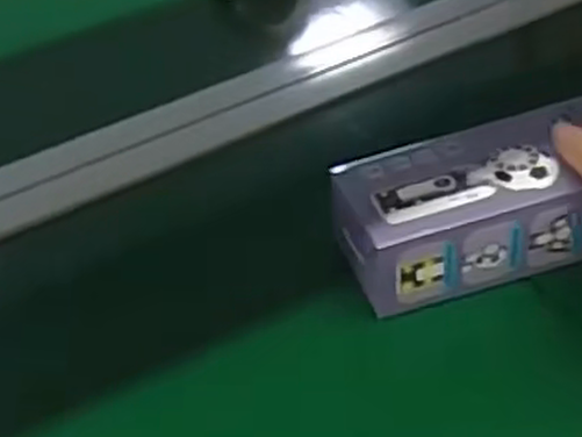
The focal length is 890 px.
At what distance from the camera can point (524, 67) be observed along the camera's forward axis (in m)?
1.618

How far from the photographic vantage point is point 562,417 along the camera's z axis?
529mm

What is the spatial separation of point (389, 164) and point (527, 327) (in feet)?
0.433

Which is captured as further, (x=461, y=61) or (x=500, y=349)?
(x=461, y=61)

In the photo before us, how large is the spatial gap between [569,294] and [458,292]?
0.223 feet

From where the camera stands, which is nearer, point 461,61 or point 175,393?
point 175,393

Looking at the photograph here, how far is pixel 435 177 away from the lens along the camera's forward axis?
0.556 metres

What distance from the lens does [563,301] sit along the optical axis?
558mm

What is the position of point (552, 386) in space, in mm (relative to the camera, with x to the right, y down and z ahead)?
(155, 100, 540)

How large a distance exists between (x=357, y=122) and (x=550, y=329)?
0.999 m

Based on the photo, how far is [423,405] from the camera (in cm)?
54.9

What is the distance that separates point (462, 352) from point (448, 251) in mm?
70

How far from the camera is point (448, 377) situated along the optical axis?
1.827 ft

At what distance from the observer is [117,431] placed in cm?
50.0

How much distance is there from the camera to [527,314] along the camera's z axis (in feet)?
1.849

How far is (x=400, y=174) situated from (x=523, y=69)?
3.756 feet

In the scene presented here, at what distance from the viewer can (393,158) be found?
0.569 meters

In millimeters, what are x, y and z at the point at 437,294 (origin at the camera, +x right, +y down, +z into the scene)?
(90, 47, 554)

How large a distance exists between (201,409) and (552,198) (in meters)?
0.244

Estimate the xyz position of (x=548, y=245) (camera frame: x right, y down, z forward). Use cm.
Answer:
(16.0, 1.7, 56.0)
